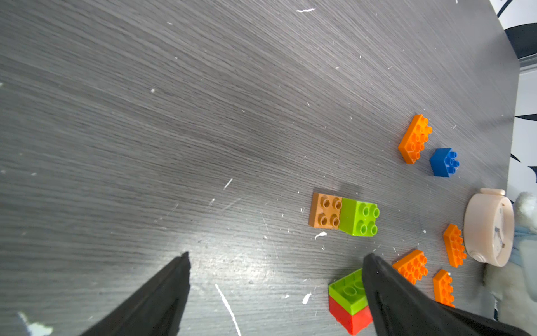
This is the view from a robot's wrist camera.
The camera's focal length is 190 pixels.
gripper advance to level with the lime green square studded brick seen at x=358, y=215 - 8.1 centimetres
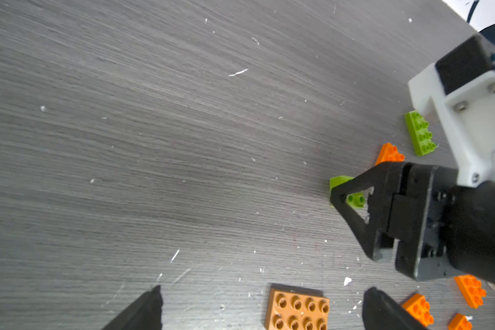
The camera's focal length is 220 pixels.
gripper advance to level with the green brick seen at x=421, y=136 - 25.4 centimetres
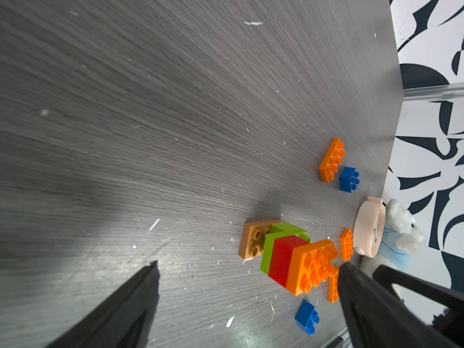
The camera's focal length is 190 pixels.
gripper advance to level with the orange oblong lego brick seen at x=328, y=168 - 19.8 centimetres
